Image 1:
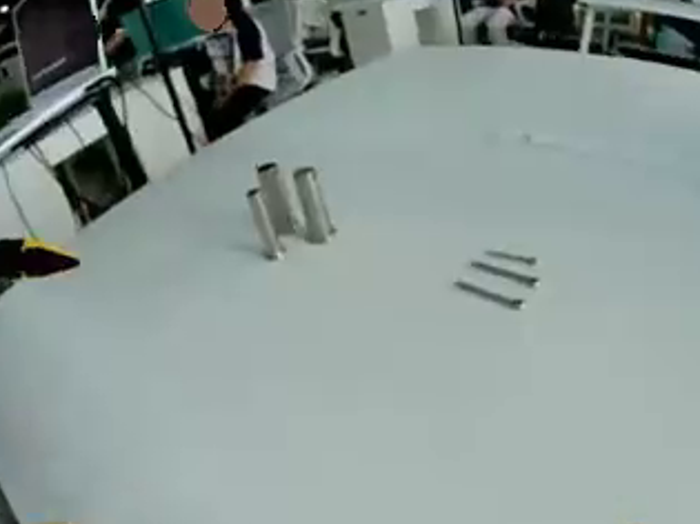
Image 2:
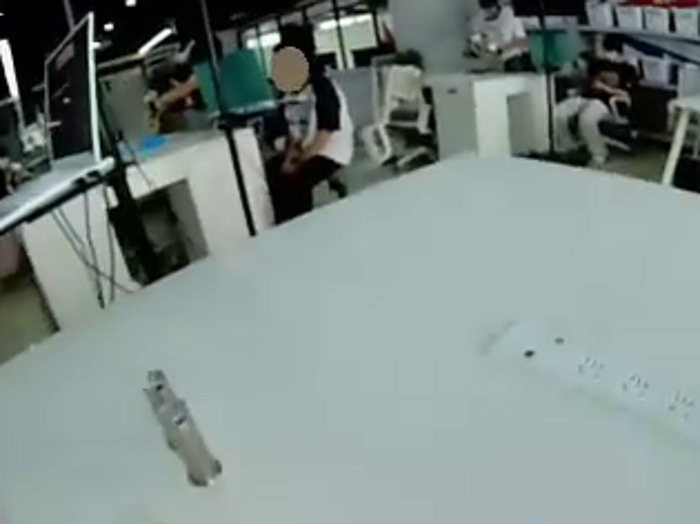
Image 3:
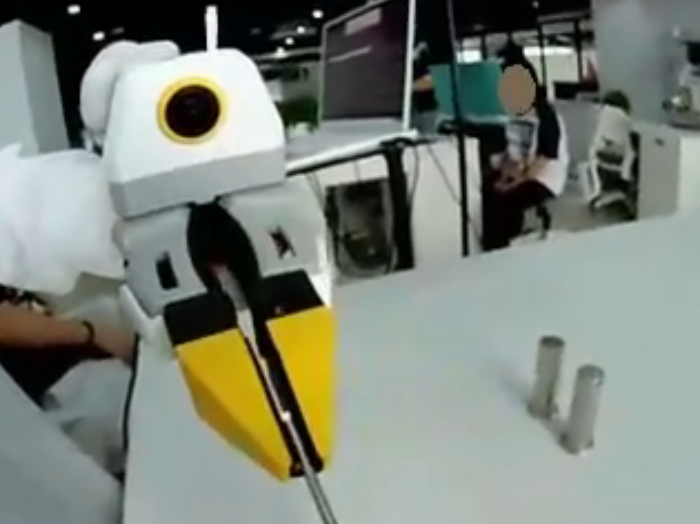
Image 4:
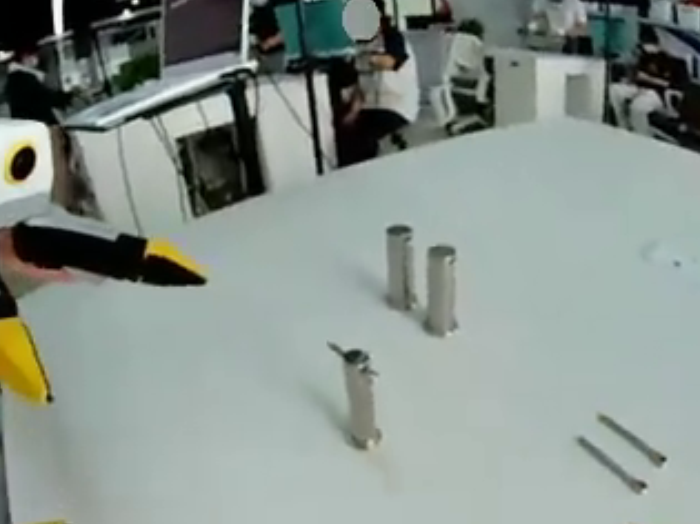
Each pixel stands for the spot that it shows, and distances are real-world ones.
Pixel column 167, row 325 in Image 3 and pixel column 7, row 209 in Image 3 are 21 centimetres apart.
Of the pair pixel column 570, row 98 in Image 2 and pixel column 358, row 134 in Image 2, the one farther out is pixel column 570, row 98 in Image 2.
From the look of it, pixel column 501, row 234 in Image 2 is 60 centimetres from the camera.
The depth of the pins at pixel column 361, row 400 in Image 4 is 24 centimetres.
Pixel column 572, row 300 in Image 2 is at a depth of 43 centimetres.
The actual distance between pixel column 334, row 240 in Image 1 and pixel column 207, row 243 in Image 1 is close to 14 centimetres.
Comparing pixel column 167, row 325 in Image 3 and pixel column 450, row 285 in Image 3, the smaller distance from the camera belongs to pixel column 167, row 325 in Image 3.
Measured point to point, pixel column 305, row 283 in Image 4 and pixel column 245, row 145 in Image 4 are 61 centimetres apart.
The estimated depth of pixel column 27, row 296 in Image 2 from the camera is 286 centimetres.
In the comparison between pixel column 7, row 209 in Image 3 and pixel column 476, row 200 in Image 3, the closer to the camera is pixel column 7, row 209 in Image 3.
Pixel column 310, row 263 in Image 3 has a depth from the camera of 17 centimetres.
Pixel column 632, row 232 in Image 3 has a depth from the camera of 75 centimetres.
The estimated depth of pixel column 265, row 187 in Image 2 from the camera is 238 centimetres.
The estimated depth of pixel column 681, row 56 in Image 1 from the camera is 343 centimetres.
